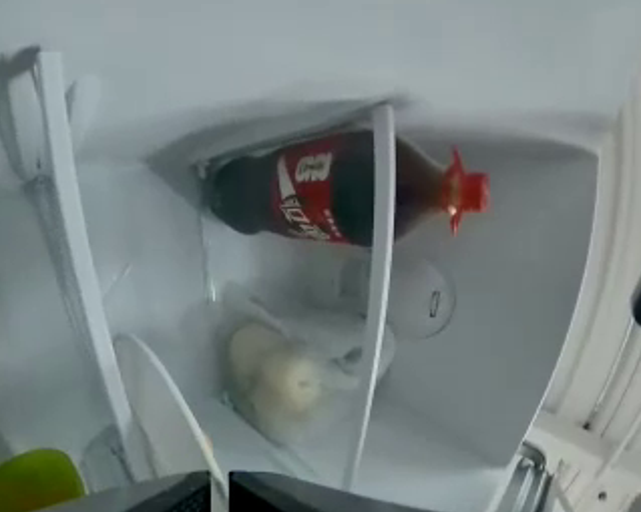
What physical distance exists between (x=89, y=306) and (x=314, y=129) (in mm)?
227

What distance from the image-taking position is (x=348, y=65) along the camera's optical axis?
0.500ft

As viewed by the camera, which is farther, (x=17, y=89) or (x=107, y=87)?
(x=107, y=87)

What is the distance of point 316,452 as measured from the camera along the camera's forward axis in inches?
14.56

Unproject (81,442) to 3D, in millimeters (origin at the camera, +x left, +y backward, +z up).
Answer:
(316, -274, -249)

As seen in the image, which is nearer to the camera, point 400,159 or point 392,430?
point 400,159

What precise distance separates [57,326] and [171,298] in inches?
6.18

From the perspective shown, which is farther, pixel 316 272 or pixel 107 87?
pixel 316 272

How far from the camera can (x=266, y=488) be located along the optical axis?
0.080m

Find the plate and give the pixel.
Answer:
[157,416]

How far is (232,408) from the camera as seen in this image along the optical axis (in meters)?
0.434

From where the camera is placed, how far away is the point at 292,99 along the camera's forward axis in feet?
0.647

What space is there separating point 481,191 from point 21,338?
46.8 centimetres

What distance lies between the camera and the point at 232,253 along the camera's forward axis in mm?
445

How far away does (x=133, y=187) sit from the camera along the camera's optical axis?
0.327 meters

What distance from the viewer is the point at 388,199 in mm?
221

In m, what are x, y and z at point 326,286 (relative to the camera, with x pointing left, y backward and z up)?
(-0.011, -0.525, -0.050)

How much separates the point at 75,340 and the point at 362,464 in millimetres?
416
